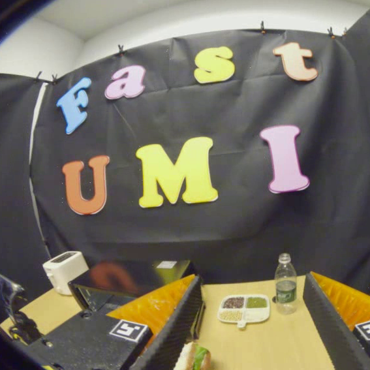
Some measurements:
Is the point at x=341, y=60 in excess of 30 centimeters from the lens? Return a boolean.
true
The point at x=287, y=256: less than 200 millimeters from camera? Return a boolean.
false
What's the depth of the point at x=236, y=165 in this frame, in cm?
82.5 centimeters
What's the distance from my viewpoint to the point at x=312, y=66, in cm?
71.4 centimeters
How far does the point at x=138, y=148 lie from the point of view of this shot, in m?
0.909 meters
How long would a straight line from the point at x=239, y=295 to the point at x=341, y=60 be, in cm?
129.9 centimeters
